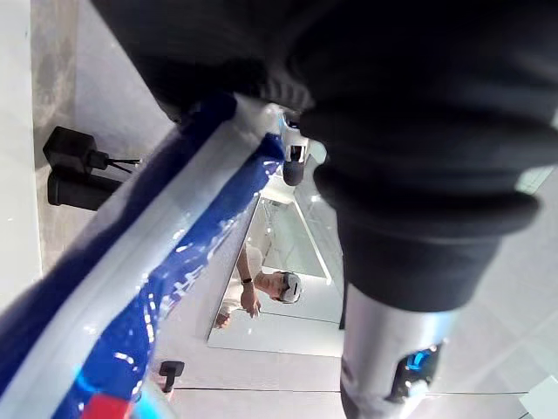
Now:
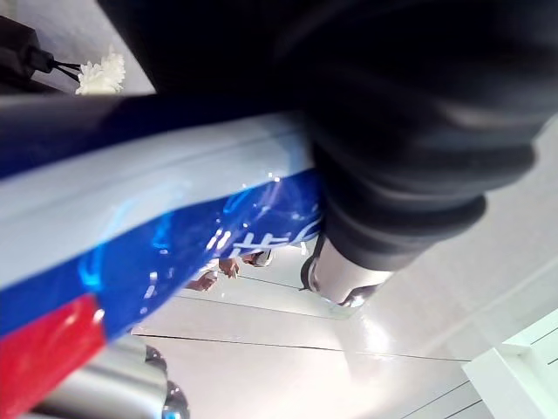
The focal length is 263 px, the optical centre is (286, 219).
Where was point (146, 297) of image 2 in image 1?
on the gripper
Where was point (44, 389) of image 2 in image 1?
out of view
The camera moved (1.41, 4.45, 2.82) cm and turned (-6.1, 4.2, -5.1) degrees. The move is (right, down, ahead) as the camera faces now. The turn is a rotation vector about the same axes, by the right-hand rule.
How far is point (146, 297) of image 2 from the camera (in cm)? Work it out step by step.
In image 1: it moves with the camera, so can't triangulate
Estimated depth ≈ 6.3 cm
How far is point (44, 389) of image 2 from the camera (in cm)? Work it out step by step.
In image 1: out of view, so can't triangulate
Estimated depth ≈ 5.7 cm
